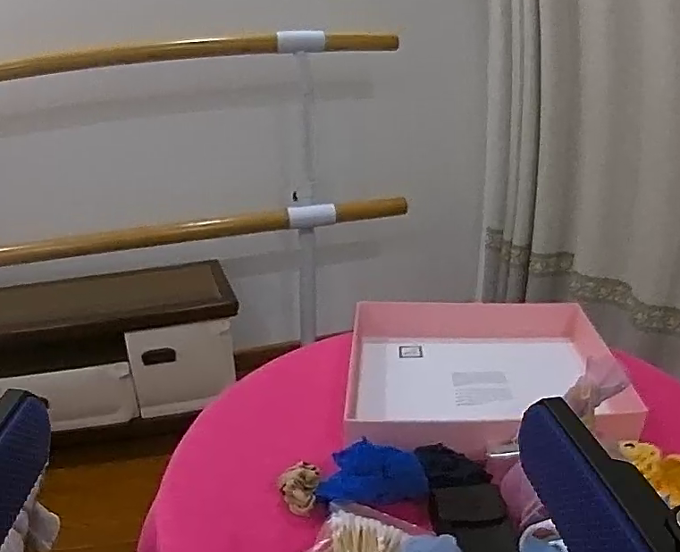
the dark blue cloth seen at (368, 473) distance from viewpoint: 0.49 m
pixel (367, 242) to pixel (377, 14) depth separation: 0.35 m
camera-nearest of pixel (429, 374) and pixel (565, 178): Pixel (429, 374)
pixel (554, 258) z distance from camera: 1.76 m
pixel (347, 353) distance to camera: 0.74 m
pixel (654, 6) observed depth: 1.11 m
